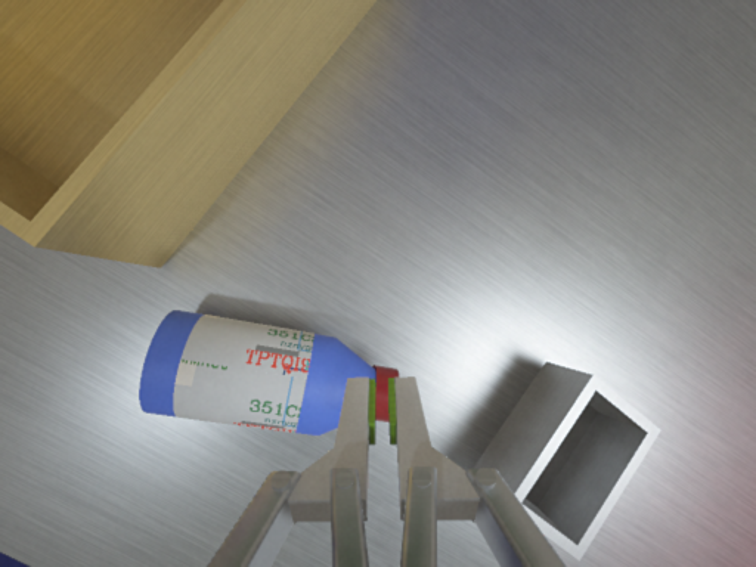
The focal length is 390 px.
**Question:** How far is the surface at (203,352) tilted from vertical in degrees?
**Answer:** 64 deg

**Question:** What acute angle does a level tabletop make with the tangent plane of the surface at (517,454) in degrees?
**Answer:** 90 deg

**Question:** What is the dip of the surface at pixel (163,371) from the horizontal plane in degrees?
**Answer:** 2 deg

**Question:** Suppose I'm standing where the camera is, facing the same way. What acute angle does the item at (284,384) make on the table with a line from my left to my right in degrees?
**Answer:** 11 deg

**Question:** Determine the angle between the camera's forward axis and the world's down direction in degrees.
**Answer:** 10 deg

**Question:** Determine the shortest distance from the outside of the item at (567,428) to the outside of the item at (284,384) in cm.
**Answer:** 7.6 cm

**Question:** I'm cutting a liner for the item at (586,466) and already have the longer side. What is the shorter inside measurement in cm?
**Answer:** 4.3 cm

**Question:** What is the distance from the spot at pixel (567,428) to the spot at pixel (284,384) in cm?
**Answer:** 15.8 cm

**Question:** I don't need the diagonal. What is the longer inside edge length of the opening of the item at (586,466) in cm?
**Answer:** 7.6 cm

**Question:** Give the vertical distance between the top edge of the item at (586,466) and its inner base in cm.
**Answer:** 4.0 cm

